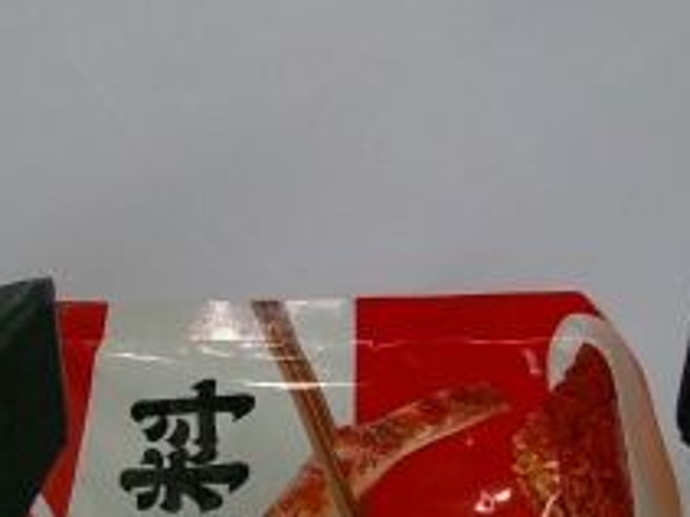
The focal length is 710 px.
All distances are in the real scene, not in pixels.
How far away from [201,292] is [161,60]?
0.089 metres

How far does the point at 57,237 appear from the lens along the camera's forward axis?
18.1 cm

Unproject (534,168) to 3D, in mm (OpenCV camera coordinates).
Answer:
(52, -25, 200)

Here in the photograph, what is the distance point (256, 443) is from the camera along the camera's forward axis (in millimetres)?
138

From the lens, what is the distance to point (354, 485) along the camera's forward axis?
131 mm

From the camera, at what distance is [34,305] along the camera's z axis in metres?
0.083

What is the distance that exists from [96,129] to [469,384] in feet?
0.429

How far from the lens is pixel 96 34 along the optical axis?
0.229 m

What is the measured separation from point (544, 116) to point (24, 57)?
0.533 feet

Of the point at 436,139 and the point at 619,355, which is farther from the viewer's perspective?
the point at 436,139

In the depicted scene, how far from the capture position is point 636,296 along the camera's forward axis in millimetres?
176

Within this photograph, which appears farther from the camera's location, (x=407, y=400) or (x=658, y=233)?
(x=658, y=233)

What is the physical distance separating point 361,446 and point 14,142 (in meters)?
0.137

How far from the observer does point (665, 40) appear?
0.765 ft

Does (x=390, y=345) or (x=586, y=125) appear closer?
(x=390, y=345)

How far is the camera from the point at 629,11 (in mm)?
241

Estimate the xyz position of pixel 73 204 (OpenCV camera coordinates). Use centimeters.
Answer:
(-7.3, -1.5, 18.7)
